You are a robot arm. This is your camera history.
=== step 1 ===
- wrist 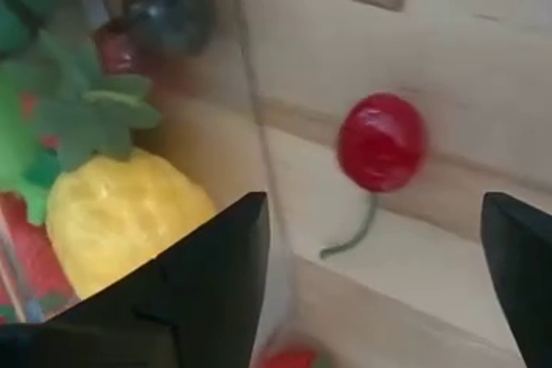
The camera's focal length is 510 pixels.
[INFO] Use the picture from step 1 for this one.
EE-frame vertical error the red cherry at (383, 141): Up by 1 cm
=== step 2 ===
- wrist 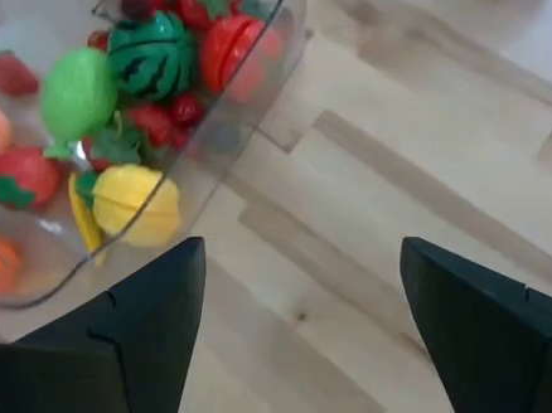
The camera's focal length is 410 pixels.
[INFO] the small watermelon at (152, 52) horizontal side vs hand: Left
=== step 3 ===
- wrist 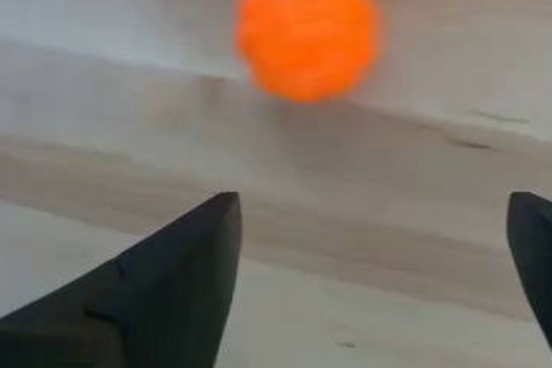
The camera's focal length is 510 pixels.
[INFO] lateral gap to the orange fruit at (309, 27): Left by 2 cm
